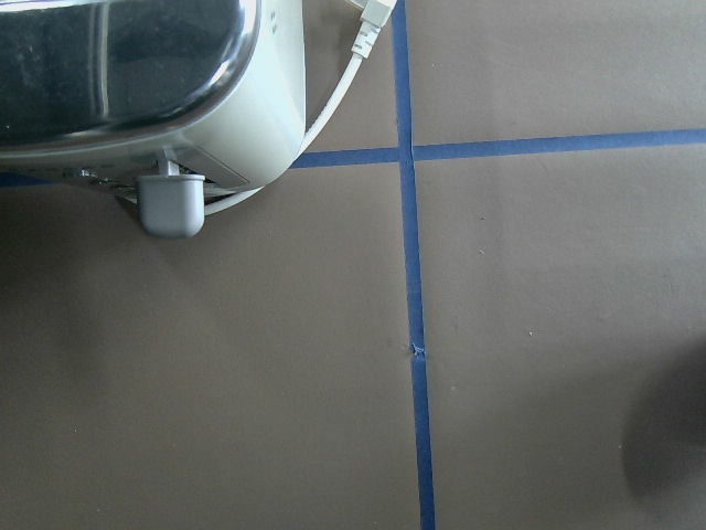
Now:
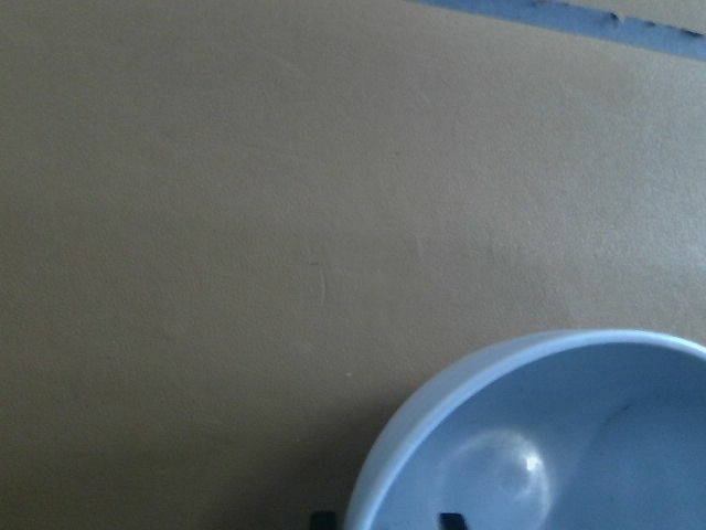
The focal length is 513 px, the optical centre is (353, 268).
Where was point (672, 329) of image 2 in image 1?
out of view
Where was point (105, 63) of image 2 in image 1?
[559, 203]
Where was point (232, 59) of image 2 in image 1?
[613, 189]
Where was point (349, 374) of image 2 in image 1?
[688, 327]
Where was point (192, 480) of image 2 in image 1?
[622, 386]
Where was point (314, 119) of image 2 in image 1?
[654, 209]
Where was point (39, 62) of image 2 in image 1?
[533, 208]
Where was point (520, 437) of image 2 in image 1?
out of view
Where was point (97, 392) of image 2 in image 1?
[575, 349]
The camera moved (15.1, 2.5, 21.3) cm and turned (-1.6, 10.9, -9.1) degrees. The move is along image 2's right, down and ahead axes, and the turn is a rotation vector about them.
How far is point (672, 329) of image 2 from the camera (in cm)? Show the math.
Same point in image 1: out of view, so can't triangulate
Depth ~ 19.1 cm
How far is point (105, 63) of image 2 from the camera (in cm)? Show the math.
Same point in image 1: (559, 203)
Lens distortion: small
With the camera's turn undone = (559, 203) rotated by (1.6, -10.9, 9.1) degrees = (462, 217)
Disparity in x = 462 - 105 = 357 px
Pixels from centre = 462 - 353 = 109 px
Depth = (focal length * move right - pixels from centre * move ahead) / disparity = (513 * 15.1 - 109 * 21.3) / 357 = (7746.3 - 2321.7) / 357 = 5424.6 / 357 = 15.2 cm
